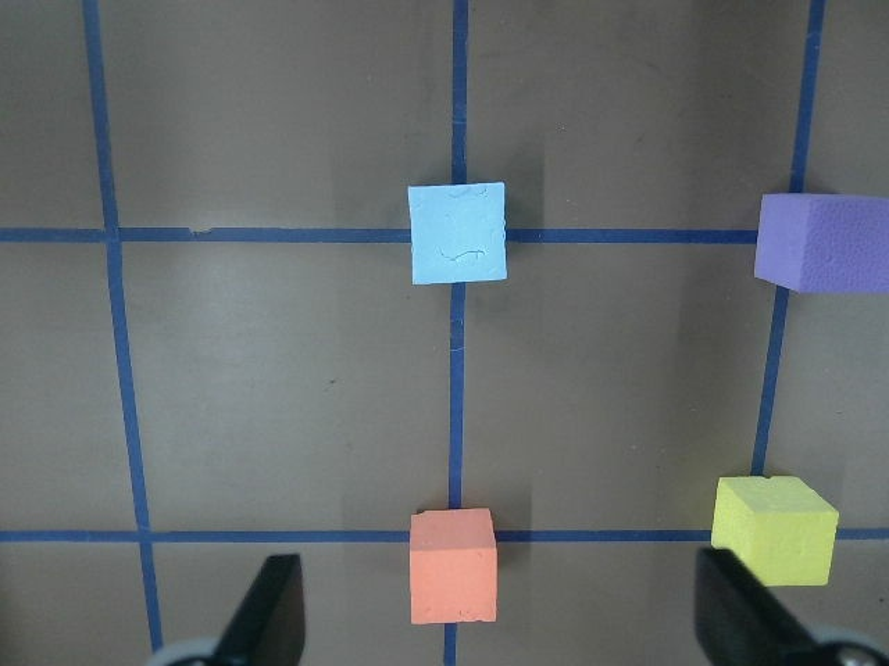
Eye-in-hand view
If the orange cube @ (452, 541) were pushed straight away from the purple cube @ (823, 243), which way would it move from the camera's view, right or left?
Left.
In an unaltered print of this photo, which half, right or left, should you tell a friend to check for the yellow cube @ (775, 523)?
Right.
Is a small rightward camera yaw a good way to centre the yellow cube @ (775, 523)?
Yes.
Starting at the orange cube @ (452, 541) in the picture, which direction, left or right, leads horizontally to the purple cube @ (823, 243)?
Right.
